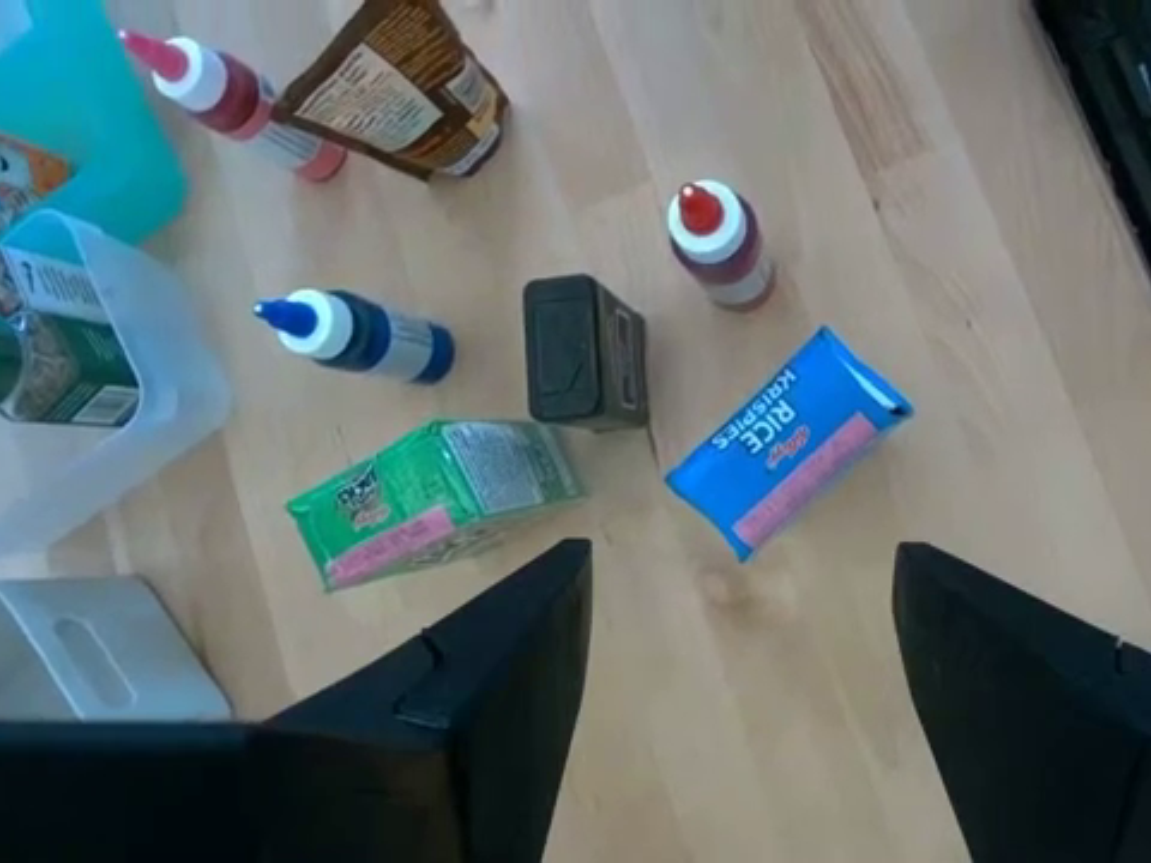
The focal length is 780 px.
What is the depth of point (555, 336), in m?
0.31
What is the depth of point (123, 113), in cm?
46.4
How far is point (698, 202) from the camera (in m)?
0.28
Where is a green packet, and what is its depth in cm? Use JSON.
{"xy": [425, 502], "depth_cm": 27.3}
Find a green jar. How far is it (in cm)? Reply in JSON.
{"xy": [29, 363], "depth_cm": 35.4}
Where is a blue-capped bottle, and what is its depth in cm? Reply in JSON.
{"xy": [339, 327], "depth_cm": 32.3}
